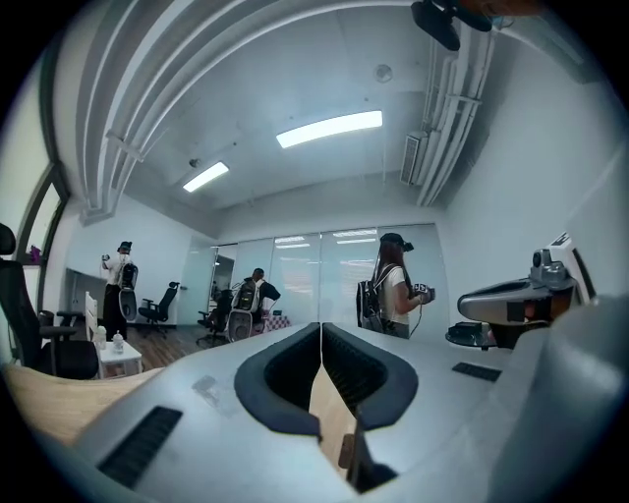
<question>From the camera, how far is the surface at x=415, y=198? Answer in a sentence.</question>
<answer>I'd estimate 2.41m.</answer>
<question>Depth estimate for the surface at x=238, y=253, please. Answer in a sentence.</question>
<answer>That's 3.43m.</answer>
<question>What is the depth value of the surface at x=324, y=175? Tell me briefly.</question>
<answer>Maybe 2.72m.</answer>
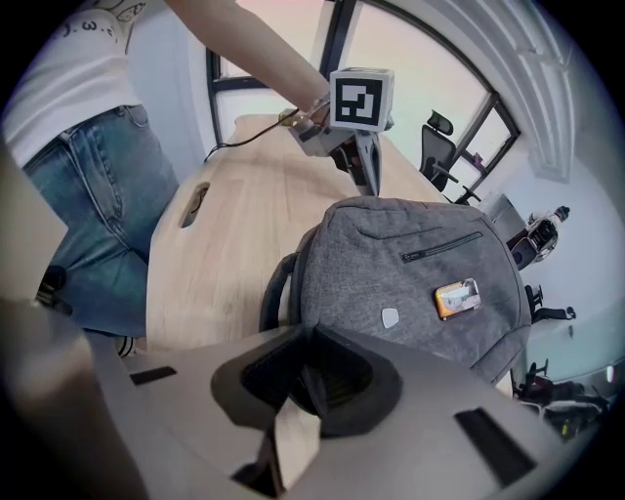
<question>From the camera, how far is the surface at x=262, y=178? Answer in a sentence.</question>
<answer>I'd estimate 0.27m.</answer>
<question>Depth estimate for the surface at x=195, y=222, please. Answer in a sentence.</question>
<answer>That's 0.20m.</answer>
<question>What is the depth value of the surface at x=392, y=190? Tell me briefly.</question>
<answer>Maybe 0.33m.</answer>
